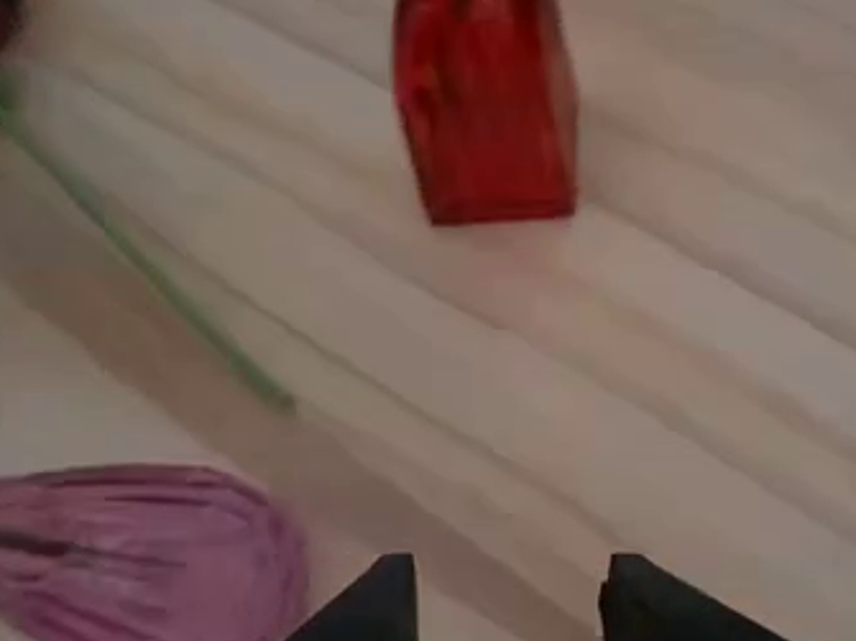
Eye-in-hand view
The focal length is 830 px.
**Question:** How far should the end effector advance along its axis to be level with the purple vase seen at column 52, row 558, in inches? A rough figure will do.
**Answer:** That'd be 6 in.

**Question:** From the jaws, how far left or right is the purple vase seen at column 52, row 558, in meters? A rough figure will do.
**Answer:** 0.14 m to the left, approximately.

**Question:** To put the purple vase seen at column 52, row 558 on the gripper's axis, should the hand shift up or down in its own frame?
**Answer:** It's down.

